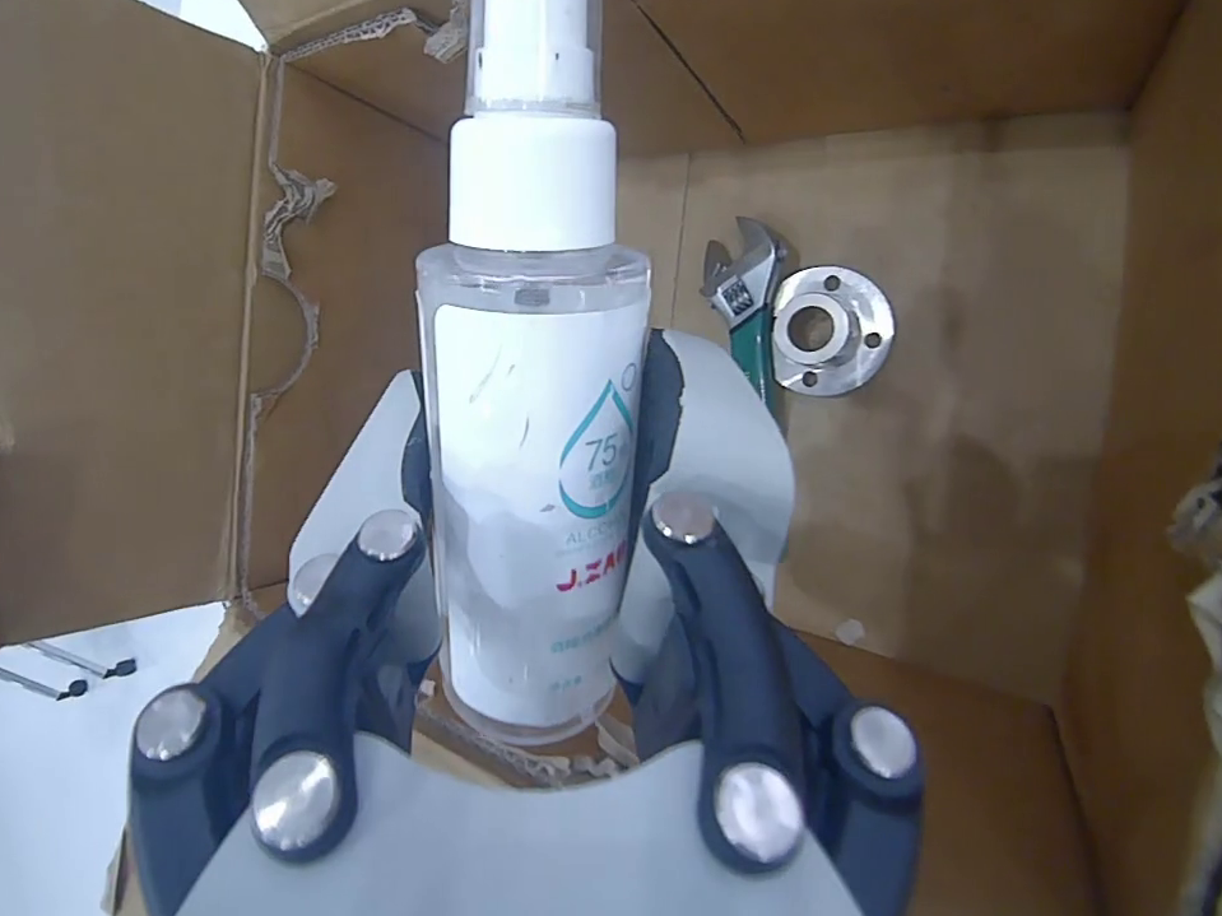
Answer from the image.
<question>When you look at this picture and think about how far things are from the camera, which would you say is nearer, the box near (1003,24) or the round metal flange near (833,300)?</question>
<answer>the box</answer>
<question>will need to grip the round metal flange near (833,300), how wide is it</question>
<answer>around 1.9 inches</answer>
